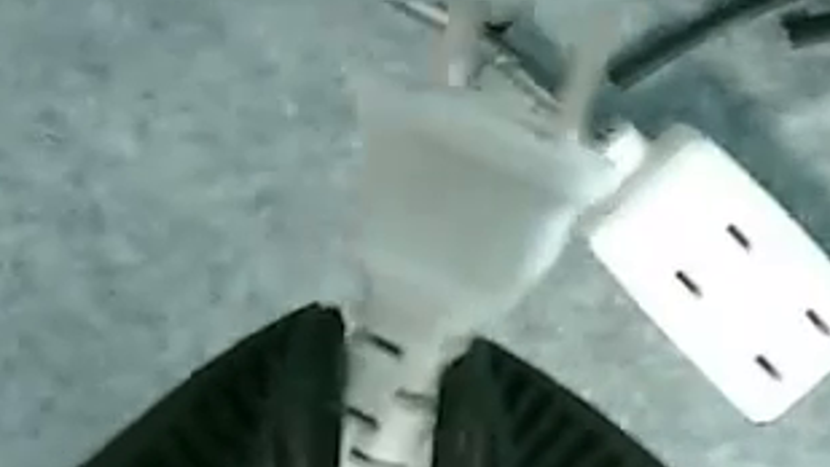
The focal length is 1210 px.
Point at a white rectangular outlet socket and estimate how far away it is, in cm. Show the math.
Location: (729, 277)
Opposite edges: (630, 178), (825, 374)
Size in the image = sqrt((825 - 630)^2 + (374 - 178)^2) = 276 px
True size: about 4.9 cm
Depth = focal length * true size / size in the image = 1210 * 4.9 / 276 = 21.5 cm
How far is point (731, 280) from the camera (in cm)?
20.8
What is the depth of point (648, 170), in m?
0.209
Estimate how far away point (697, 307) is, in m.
0.208
